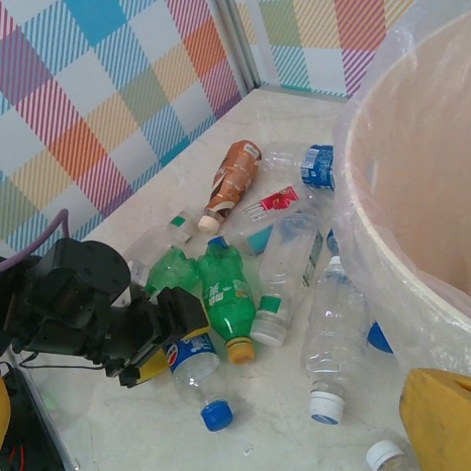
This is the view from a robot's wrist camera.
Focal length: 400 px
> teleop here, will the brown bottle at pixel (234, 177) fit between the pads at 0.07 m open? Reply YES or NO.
YES.
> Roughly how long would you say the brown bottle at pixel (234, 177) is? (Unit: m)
0.167
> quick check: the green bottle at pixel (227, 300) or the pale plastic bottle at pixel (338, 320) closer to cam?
pale plastic bottle
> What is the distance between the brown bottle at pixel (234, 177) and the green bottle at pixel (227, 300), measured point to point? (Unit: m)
0.237
